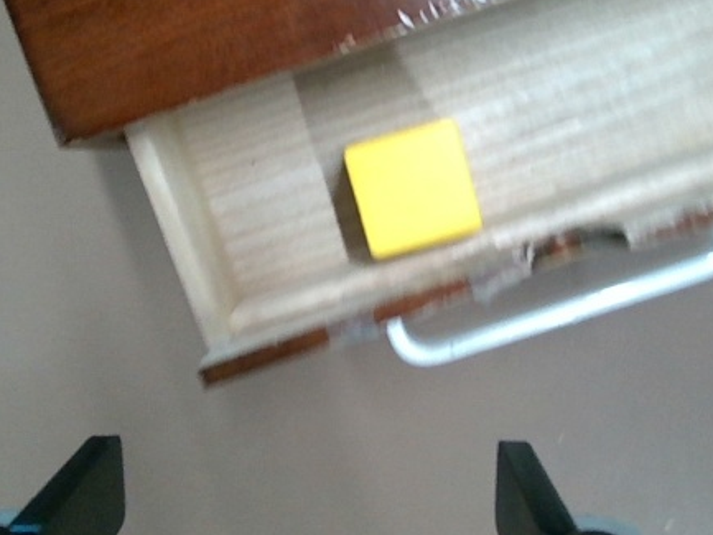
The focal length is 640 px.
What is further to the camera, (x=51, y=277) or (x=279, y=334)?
(x=51, y=277)

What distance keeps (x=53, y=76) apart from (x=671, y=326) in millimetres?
408

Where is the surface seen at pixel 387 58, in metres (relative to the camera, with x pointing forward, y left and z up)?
(0.305, -0.015, 0.102)

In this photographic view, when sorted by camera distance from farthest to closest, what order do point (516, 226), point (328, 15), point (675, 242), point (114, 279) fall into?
point (114, 279), point (675, 242), point (516, 226), point (328, 15)

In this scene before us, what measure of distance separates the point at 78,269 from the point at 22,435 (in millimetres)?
132

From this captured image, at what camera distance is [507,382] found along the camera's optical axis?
45.4 cm

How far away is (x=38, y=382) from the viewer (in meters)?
0.458

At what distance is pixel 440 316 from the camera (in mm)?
317

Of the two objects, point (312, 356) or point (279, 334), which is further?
point (312, 356)

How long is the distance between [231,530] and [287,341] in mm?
281

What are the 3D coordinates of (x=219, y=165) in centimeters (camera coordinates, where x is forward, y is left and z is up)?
(31.8, 6.9, 5.2)

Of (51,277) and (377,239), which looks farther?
(51,277)

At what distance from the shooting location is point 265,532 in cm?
48.0

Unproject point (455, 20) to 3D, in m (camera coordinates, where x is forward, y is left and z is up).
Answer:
(0.300, -0.048, 0.119)

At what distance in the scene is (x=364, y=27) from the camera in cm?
21.9

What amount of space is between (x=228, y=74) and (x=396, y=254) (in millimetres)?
103

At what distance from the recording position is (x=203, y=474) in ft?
1.552

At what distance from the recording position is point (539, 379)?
45.3 cm

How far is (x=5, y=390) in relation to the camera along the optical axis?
46.0 centimetres

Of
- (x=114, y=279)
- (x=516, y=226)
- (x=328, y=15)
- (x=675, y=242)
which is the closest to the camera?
(x=328, y=15)

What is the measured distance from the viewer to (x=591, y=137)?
30.8 centimetres

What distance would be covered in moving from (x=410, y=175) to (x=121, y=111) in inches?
4.60

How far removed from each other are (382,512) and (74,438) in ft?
0.750
